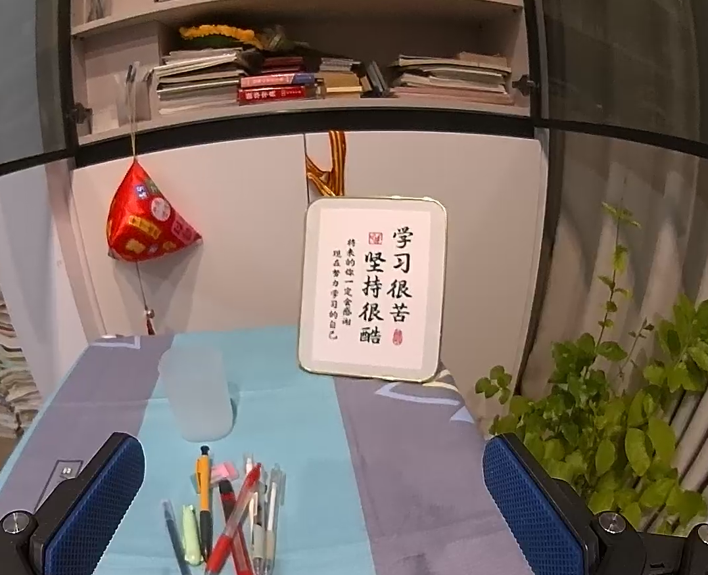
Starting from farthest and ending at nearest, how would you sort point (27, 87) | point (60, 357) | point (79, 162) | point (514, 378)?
1. point (514, 378)
2. point (60, 357)
3. point (79, 162)
4. point (27, 87)

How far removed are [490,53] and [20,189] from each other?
46.15 inches

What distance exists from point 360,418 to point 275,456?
113 millimetres

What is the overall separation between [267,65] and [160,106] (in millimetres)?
265

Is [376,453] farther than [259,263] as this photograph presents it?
No

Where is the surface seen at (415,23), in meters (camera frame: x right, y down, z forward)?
(0.179, -0.708, 0.915)

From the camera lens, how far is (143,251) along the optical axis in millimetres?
674

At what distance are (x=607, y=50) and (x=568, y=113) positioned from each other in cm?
19.1

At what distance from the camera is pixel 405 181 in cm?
80.5

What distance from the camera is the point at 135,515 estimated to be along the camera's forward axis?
305 millimetres

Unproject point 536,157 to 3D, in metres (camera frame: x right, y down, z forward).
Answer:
(0.412, -0.294, 0.811)

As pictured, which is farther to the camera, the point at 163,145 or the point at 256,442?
the point at 163,145

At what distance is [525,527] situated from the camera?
0.264ft

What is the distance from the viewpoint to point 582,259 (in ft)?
2.758

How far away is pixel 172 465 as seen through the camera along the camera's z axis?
1.230 ft

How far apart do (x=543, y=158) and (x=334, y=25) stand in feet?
2.011

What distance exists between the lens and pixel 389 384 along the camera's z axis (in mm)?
519

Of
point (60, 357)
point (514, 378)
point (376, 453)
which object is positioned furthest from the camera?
point (514, 378)

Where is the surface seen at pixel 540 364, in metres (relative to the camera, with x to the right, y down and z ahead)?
(0.526, 0.205, 1.040)

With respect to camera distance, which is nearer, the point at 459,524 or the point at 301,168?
the point at 459,524

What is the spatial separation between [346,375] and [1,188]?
2.735ft

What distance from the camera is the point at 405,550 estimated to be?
290 mm

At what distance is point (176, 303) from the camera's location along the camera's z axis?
0.844 m
